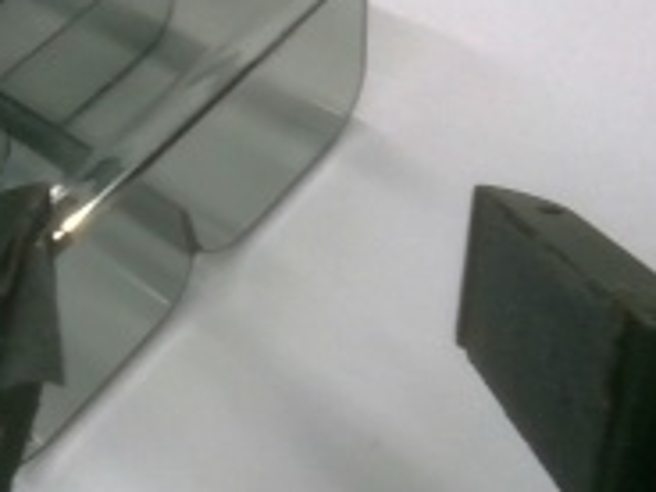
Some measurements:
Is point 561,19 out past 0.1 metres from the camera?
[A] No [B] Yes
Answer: B
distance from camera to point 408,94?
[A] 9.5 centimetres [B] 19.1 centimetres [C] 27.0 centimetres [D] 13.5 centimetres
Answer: B
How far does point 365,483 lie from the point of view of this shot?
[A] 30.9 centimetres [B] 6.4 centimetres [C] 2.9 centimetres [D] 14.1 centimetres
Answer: D
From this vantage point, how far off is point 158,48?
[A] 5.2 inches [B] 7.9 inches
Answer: B
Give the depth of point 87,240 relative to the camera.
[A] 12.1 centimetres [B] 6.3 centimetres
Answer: A
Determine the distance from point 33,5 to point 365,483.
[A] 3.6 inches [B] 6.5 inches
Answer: B
